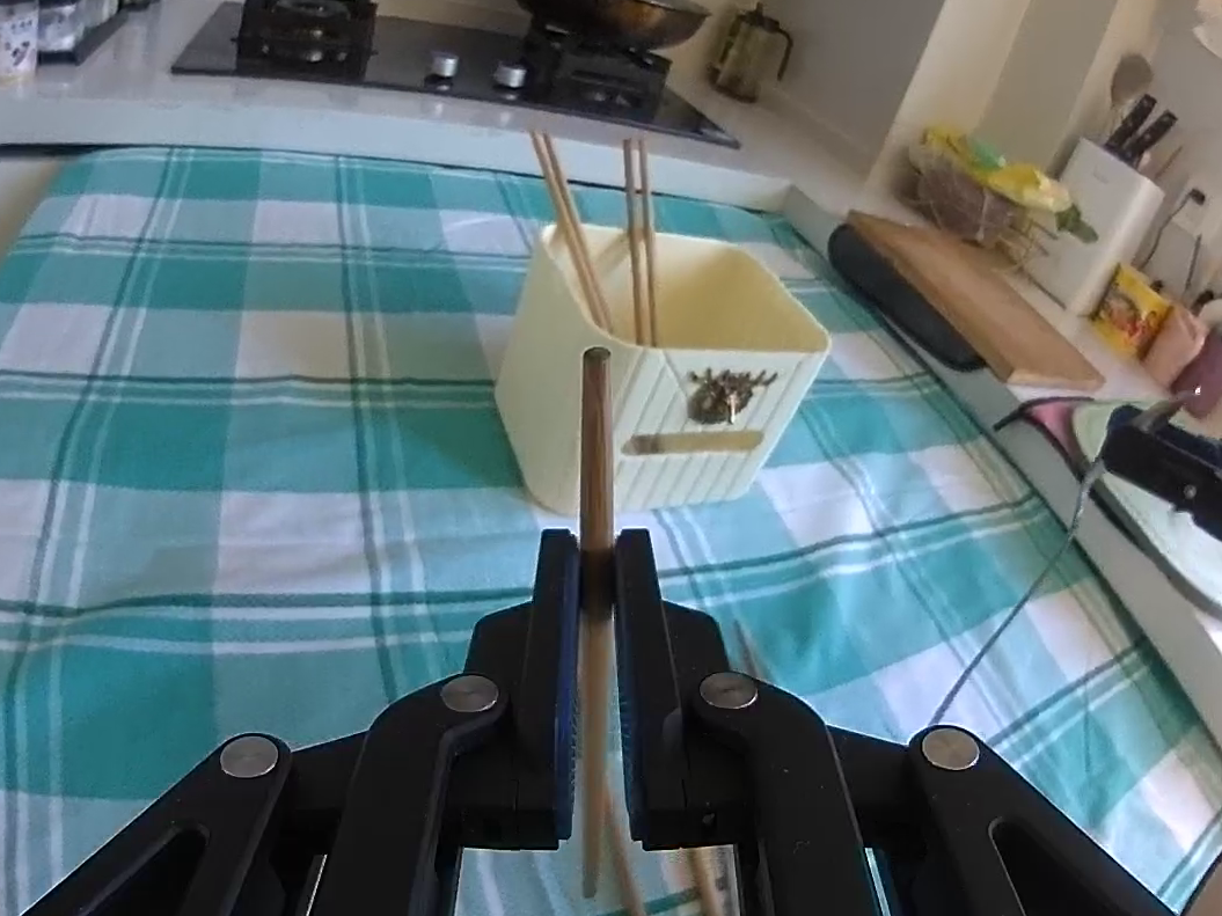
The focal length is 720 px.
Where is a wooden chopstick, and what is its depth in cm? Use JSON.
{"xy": [623, 855], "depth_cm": 24.8}
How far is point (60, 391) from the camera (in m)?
0.349
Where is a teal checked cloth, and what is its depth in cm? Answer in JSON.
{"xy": [204, 489], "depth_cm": 34.0}
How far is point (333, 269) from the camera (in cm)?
54.0
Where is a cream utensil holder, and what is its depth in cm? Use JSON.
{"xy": [707, 400], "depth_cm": 37.9}
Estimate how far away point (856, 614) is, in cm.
40.5
